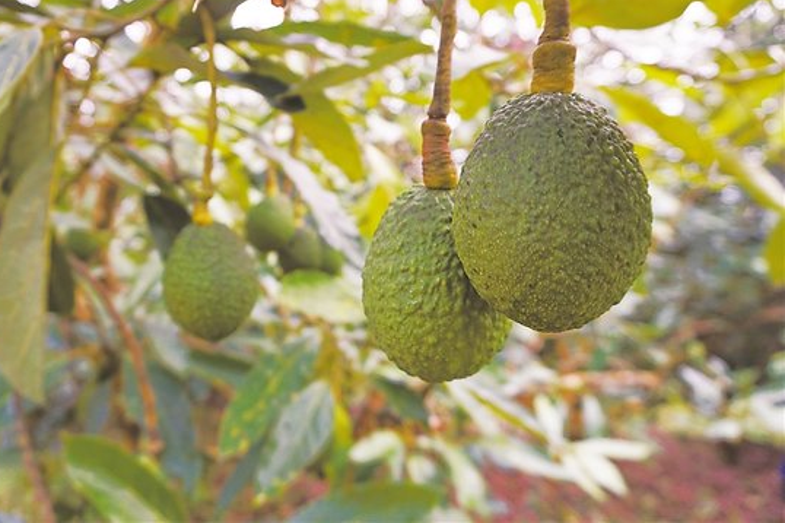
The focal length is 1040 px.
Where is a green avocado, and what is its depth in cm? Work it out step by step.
Location: (553, 212)
Endpoints: (550, 92), (553, 329)
Size in pixels = √((553 − 550)² + (329 − 92)²) = 237 px
Real size ≈ 9.0 cm
Distance from the camera = focal length × real size / size in pixels = 1040 × 9.0 / 237 = 39.5 cm
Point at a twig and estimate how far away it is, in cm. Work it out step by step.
Location: (132, 354)
Endpoints: (72, 256), (161, 449)
Size in pixels = √((161 − 72)² + (449 − 256)²) = 213 px
Real size ≈ 14.7 cm
Distance from the camera = focal length × real size / size in pixels = 1040 × 14.7 / 213 = 71.8 cm
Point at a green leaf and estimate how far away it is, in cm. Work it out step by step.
Location: (21, 281)
Endpoints: (15, 386), (41, 152)
Size in pixels = √((41 − 15)² + (386 − 152)²) = 235 px
Real size ≈ 12.5 cm
Distance from the camera = focal length × real size / size in pixels = 1040 × 12.5 / 235 = 55.3 cm
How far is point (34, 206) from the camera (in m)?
0.56
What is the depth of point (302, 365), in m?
0.74
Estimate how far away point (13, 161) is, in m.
0.60
